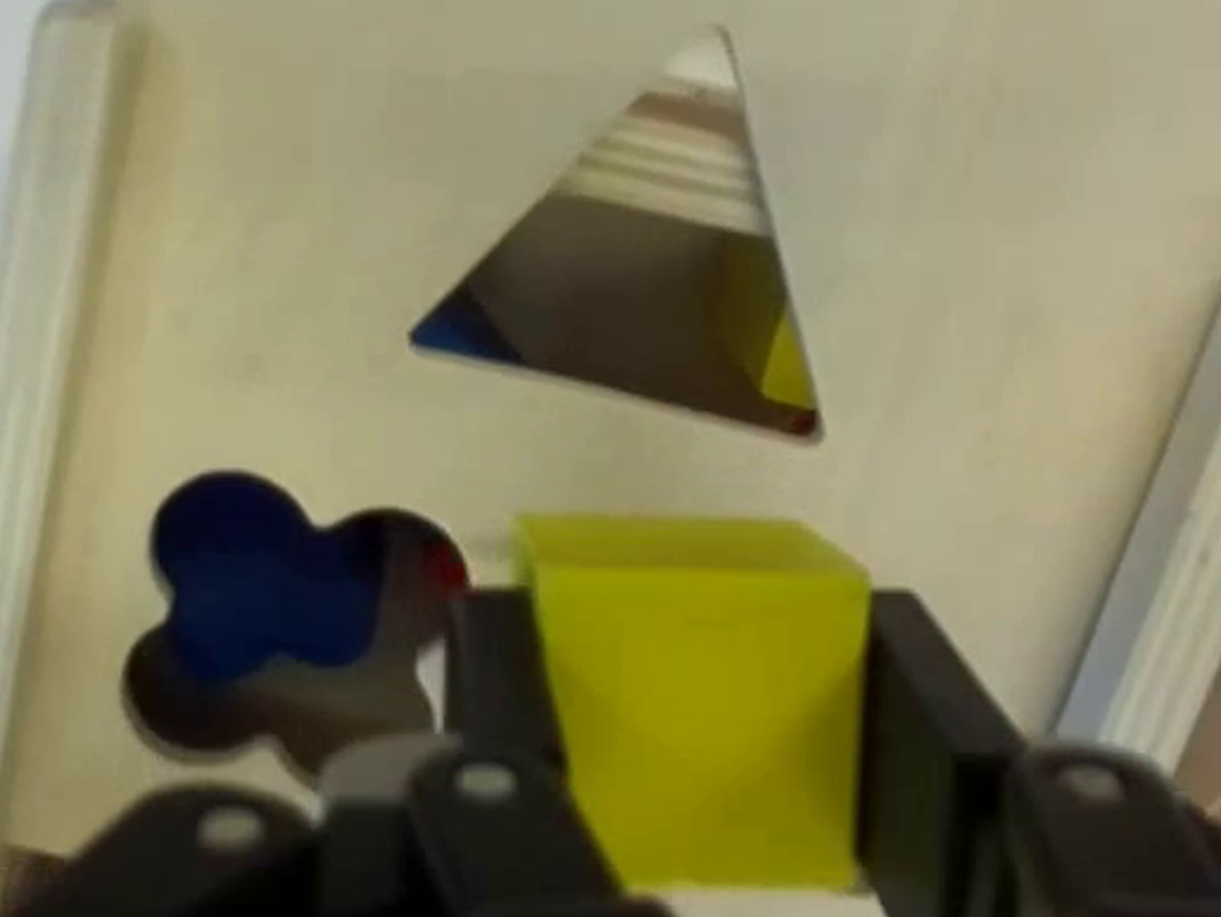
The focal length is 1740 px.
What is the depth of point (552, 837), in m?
0.120
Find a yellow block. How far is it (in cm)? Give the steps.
Location: (701, 609)
Edge pixels: (554, 703), (858, 703)
Size in the image = 858 - 554 = 304 px
Real size ≈ 2.6 cm
Distance = focal length · real size / size in the image = 1740 · 2.6 / 304 = 14.9 cm
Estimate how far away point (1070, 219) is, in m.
0.188
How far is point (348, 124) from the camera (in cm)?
18.7
